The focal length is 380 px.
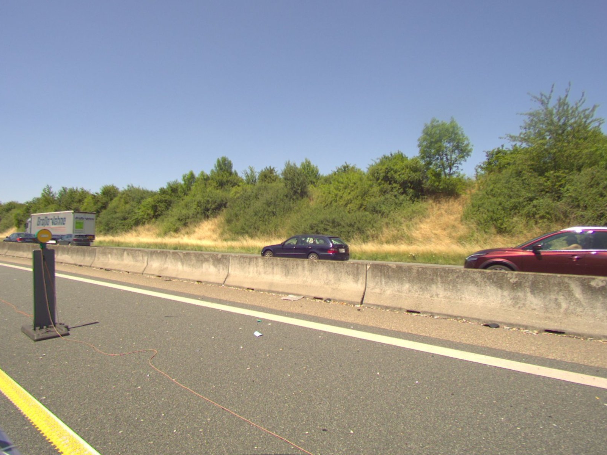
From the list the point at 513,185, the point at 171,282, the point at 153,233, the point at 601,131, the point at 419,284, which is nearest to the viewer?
the point at 419,284

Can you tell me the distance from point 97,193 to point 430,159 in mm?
59458

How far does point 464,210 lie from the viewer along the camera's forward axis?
29001 mm

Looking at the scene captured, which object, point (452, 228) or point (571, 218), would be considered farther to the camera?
point (452, 228)

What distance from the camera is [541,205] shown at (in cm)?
2531

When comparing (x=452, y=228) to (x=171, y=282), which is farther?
(x=452, y=228)

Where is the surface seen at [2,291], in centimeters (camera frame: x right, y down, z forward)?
(-733, 152, 873)

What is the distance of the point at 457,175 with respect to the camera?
31611 millimetres

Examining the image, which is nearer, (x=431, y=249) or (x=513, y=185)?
(x=431, y=249)

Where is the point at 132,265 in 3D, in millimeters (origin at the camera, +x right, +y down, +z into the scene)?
(-5918, 1278, 12719)

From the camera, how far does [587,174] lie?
2506 cm

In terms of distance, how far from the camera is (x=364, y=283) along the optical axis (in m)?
7.45

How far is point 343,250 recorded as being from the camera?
17.0 m

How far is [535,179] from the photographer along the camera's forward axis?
25749 mm

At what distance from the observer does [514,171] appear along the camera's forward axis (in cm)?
2874

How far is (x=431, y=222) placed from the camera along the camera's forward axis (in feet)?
98.3

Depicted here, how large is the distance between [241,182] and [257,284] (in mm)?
45406

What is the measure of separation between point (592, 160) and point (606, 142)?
2.53 m

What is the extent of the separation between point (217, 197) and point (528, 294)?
45341 millimetres

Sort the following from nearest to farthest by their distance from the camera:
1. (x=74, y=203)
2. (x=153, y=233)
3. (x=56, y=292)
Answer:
(x=56, y=292) < (x=153, y=233) < (x=74, y=203)

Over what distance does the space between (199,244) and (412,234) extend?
69.8ft

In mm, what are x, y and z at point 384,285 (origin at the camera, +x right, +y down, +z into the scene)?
(1504, 1051, 7209)

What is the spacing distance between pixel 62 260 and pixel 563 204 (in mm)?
28088
